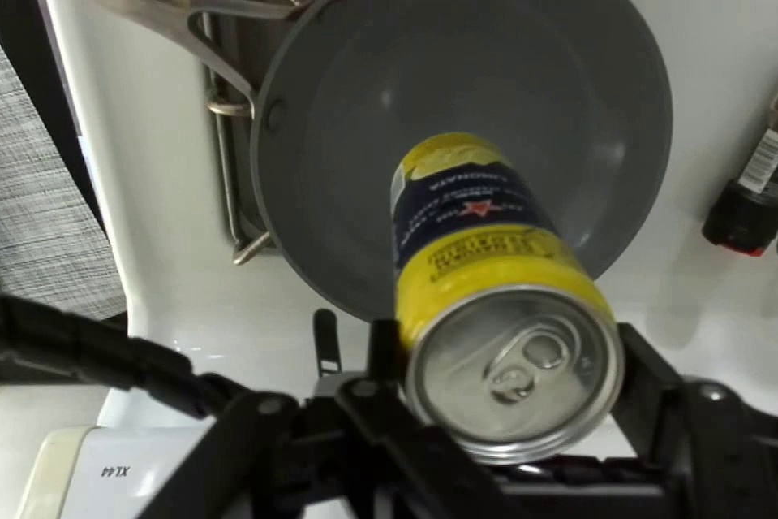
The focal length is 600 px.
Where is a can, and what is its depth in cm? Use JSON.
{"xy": [510, 339], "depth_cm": 15.0}
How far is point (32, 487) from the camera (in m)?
0.297
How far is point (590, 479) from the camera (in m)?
0.103
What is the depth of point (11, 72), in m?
0.491
